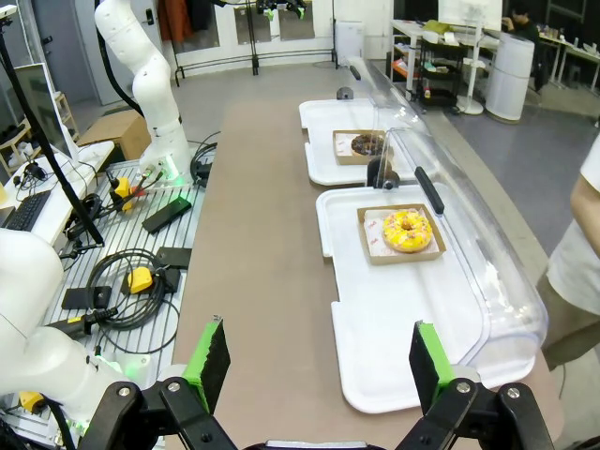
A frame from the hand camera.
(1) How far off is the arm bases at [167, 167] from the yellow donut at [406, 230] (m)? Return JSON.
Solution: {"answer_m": 0.78}
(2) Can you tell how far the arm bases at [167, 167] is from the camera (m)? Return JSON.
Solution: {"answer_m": 1.03}
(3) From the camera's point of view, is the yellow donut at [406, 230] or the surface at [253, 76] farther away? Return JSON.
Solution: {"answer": "surface at [253, 76]"}
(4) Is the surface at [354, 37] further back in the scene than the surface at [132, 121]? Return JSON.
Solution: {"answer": true}
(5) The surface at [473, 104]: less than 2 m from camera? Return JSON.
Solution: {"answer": false}
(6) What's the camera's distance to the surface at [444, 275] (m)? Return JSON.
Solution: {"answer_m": 0.56}
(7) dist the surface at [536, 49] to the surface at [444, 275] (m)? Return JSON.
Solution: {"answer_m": 3.74}
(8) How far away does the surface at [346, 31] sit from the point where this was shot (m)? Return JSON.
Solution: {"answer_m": 3.59}
